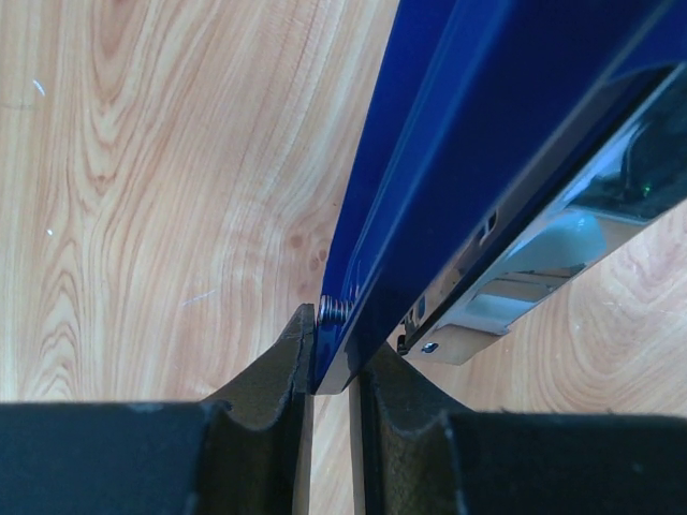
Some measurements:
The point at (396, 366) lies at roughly 9.5 cm from the camera.
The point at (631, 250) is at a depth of 13.7 cm.
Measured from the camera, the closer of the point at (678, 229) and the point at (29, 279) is the point at (678, 229).
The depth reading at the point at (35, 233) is 21.9 cm.
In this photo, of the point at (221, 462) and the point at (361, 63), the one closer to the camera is the point at (221, 462).
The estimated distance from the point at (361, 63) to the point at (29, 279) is 19.8 cm.
